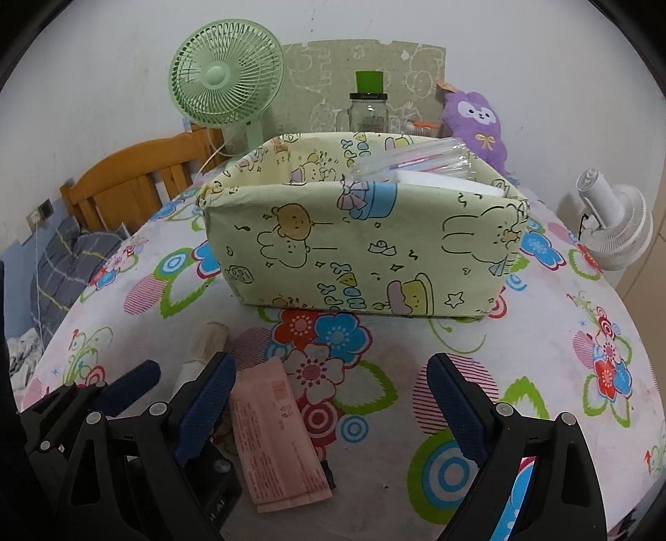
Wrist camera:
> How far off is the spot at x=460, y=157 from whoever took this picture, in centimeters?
Maybe 16.5 cm.
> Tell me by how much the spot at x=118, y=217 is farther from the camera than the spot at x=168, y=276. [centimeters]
Around 47.6 cm deeper.
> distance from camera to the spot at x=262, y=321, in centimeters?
It's roughly 18.2 cm from the lens.
